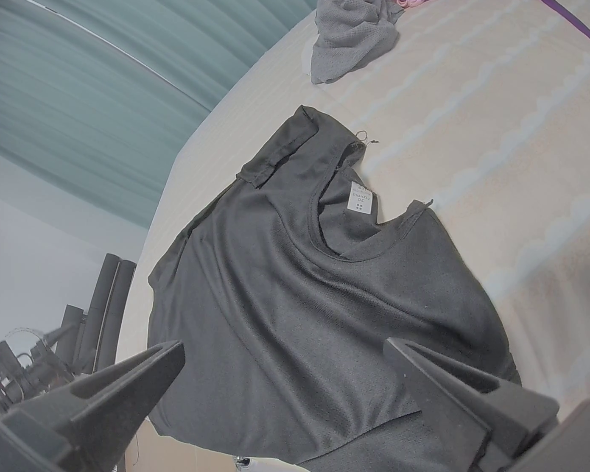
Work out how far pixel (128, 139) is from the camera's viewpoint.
About 141.0 cm
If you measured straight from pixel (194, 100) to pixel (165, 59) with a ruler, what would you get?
About 35.4 cm
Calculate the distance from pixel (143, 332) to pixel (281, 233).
About 50.6 cm
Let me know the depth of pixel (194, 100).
About 132.2 cm
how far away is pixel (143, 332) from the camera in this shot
About 46.9 cm
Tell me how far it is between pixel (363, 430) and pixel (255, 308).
About 15.7 cm
